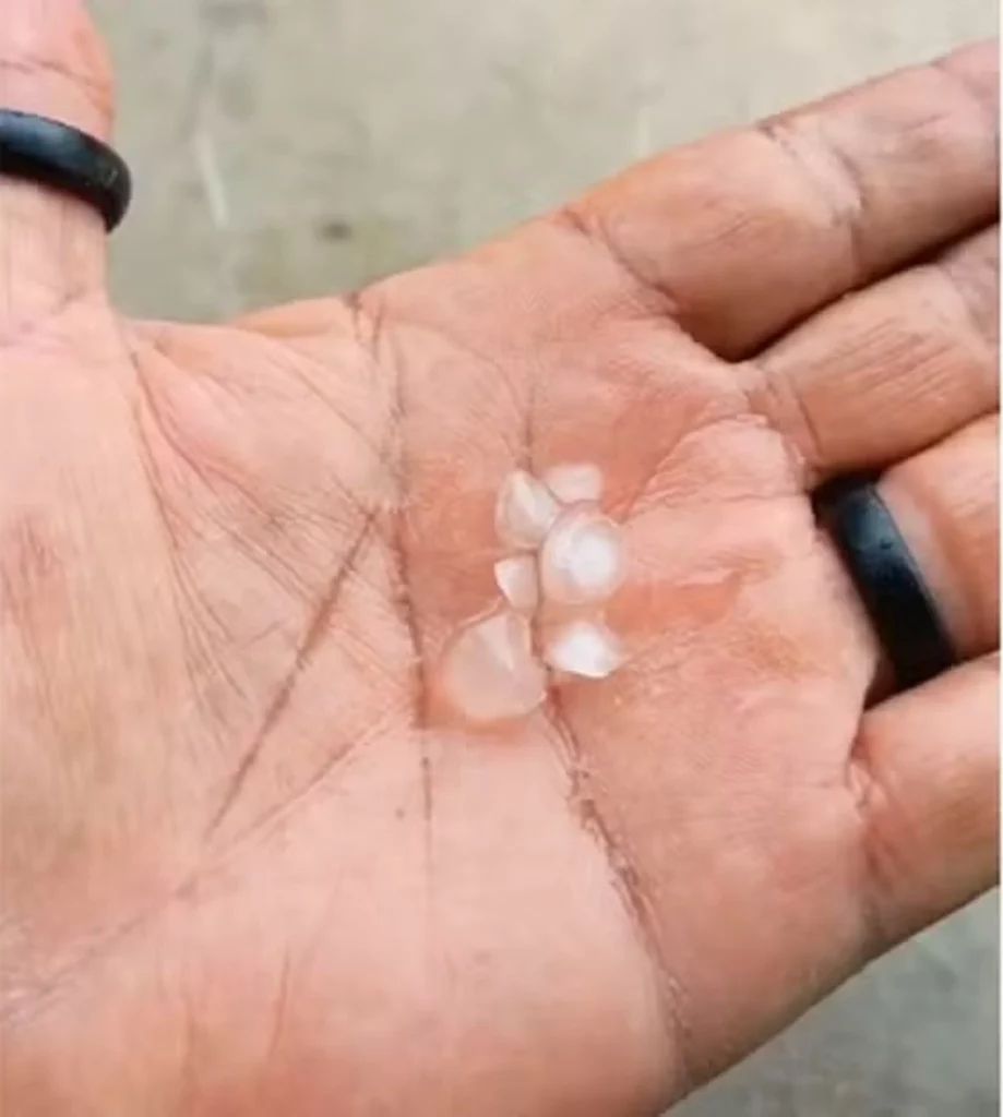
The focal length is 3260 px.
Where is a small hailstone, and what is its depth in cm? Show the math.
Pixel: (493, 670)
Edges: (481, 723), (506, 610)
Size in pixels = √((506 - 481)² + (723 - 610)²) = 116 px
Physical size ≈ 1.2 cm
Distance = focal length · physical size / size in pixels = 3260 · 1.2 / 116 = 33.7 cm
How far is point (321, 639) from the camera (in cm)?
32.8
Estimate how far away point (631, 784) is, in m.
0.323
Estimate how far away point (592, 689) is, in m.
0.327
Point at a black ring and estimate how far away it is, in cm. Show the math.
Pixel: (891, 586)
Edges: (844, 487), (932, 677)
Size in pixels = √((932 - 844)² + (677 - 487)²) = 209 px
Physical size ≈ 2.1 cm
Distance = focal length · physical size / size in pixels = 3260 · 2.1 / 209 = 32.8 cm
